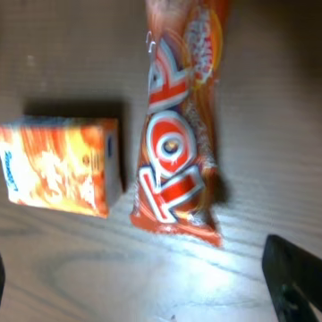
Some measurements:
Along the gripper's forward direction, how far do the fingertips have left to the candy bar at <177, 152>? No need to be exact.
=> 5 cm
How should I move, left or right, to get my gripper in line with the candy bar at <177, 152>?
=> Right
